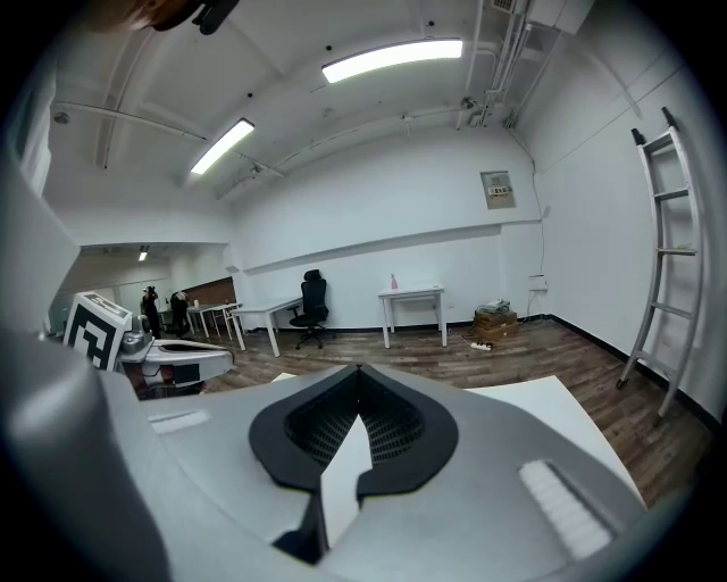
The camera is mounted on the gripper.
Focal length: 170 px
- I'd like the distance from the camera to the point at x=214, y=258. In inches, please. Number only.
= 125.4
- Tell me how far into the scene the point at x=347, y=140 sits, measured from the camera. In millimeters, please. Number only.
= 1973
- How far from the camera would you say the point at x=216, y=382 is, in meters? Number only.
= 1.497
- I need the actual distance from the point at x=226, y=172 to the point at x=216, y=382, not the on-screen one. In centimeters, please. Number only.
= 322.8
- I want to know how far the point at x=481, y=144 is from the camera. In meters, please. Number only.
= 1.620
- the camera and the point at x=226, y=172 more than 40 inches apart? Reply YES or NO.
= YES
